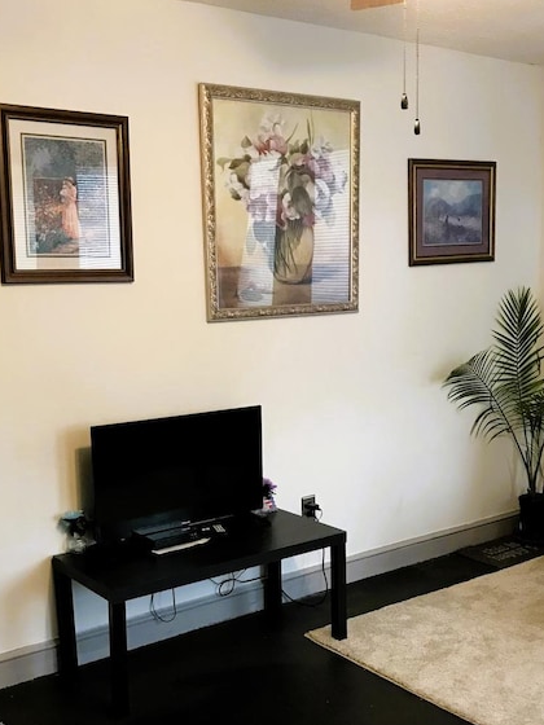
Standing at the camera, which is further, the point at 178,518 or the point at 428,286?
the point at 428,286

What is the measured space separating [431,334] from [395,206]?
2.28ft

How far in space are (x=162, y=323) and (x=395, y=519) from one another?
1693 millimetres

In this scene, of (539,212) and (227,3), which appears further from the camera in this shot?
(539,212)

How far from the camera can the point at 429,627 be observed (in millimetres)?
3713

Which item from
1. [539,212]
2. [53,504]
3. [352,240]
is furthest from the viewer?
[539,212]

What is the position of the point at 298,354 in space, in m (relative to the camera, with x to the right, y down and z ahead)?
(0.12, -0.04, 4.06)

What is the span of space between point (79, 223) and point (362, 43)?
167cm

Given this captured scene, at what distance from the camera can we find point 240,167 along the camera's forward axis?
3.81 m

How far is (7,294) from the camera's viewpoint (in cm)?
327

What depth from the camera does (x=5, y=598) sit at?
333 cm

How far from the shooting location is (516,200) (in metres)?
4.86

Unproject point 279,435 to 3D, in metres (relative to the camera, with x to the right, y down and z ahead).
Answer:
(0.03, 0.34, 4.02)

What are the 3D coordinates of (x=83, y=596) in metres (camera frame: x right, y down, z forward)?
(-0.76, 0.94, 3.53)

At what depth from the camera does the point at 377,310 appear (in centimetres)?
433

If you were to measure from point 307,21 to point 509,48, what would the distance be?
3.79 ft

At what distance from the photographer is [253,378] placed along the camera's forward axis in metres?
3.93

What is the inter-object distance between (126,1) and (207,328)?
1300 mm

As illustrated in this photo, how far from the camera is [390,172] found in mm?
4314

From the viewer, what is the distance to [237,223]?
3815 mm

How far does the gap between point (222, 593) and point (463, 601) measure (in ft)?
3.66

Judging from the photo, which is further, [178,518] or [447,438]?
[447,438]

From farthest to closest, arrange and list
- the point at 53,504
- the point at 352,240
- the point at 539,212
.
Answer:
the point at 539,212 > the point at 352,240 > the point at 53,504
